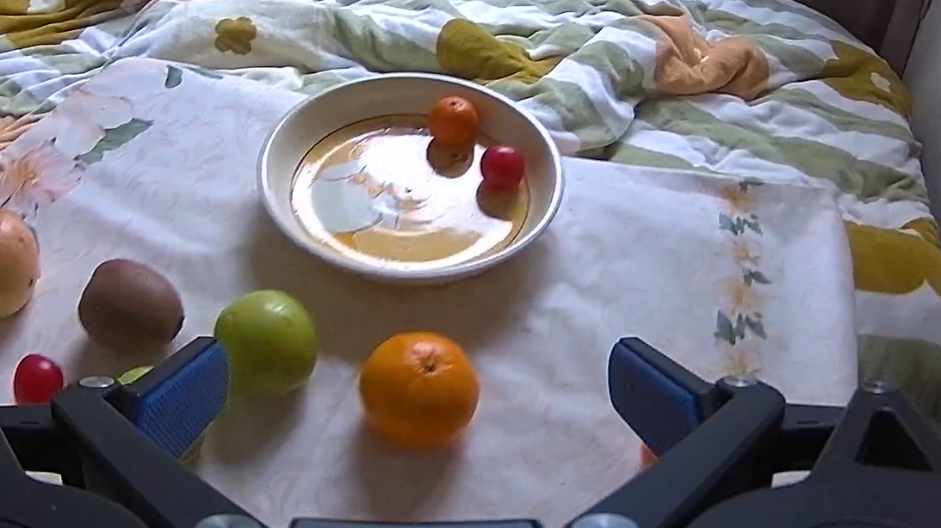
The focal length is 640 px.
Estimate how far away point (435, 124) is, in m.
0.45
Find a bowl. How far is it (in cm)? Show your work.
Pixel: (359, 187)
Edge pixels: (259, 178), (562, 178)
Size in the image = 562 - 259 = 303 px
Real size: about 19.0 cm
Distance from the camera = focal length * real size / size in the image = 640 * 19.0 / 303 = 40.1 cm
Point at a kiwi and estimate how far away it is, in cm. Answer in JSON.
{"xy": [129, 307], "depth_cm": 31.5}
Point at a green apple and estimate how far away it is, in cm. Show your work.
Pixel: (268, 338)
Edge pixels: (251, 293), (285, 393)
Size in the image = sqrt((285 - 251)^2 + (393 - 293)^2) = 106 px
Real size: about 5.2 cm
Distance from the camera = focal length * real size / size in the image = 640 * 5.2 / 106 = 31.4 cm
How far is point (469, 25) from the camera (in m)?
0.86
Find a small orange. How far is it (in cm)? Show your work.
Pixel: (416, 384)
Edge pixels: (359, 390), (479, 390)
Size in the image = 479 - 359 = 120 px
Real size: about 5.6 cm
Distance from the camera = focal length * real size / size in the image = 640 * 5.6 / 120 = 29.9 cm
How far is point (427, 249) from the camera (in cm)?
38.9
